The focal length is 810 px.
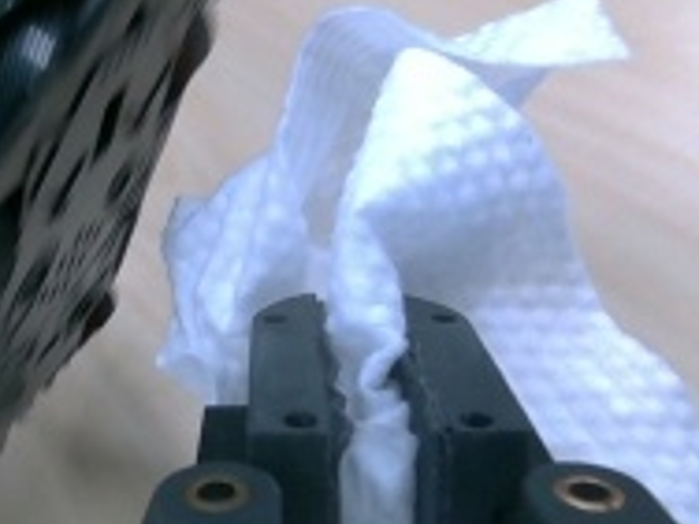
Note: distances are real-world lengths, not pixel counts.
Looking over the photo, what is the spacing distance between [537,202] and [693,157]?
0.183 metres

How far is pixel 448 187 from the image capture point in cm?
9.9

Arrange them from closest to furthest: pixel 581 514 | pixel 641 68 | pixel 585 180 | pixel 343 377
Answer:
1. pixel 581 514
2. pixel 343 377
3. pixel 585 180
4. pixel 641 68

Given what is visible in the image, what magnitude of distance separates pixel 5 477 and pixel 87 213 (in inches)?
5.38

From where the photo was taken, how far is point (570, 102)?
0.975ft

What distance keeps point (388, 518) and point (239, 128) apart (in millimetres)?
264

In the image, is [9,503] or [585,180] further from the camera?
[585,180]

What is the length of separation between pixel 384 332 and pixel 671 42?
0.852 ft

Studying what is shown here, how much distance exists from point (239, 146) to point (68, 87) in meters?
0.225

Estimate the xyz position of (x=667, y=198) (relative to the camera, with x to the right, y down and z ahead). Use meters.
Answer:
(0.097, -0.019, 0.258)

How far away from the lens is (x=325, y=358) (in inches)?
3.50

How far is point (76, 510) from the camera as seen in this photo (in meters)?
0.219

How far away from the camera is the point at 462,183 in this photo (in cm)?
9.9

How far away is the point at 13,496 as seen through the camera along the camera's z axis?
22.6 centimetres

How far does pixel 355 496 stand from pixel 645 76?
0.257 m

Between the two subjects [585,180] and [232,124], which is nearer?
[585,180]

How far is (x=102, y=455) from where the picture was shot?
231 mm

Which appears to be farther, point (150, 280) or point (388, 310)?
point (150, 280)

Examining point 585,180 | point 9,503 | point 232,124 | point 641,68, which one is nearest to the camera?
point 9,503

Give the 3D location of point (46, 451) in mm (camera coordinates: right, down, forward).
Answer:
(-92, 58, 235)

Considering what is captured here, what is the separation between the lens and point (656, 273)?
0.783 ft

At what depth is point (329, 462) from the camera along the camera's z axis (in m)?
0.073

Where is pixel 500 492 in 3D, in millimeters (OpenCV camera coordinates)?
(13, 21, 73)
